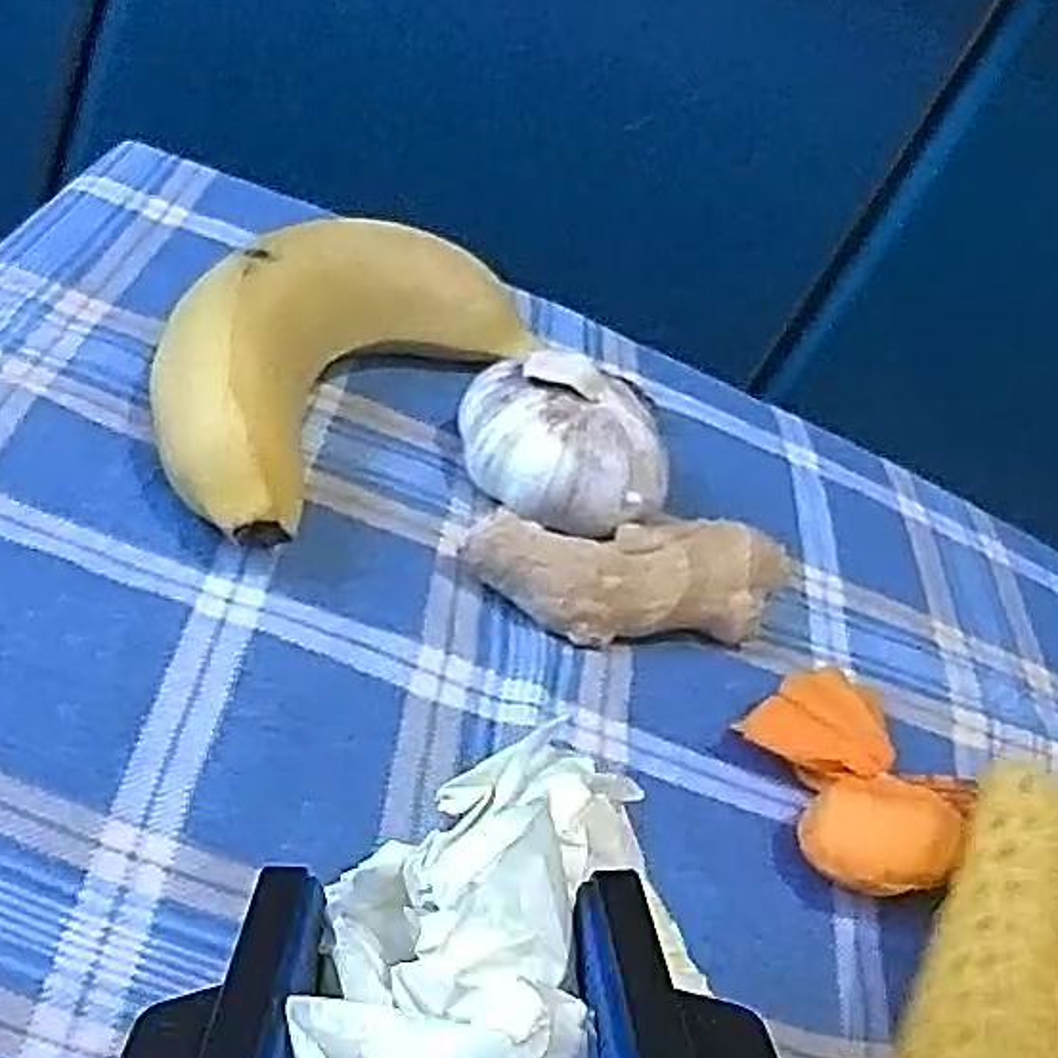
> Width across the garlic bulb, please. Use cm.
Approximately 5.0 centimeters.
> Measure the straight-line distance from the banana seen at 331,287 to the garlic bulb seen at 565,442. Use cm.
Approximately 7.2 centimeters.
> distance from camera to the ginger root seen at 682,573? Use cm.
Approximately 28.3 centimeters.
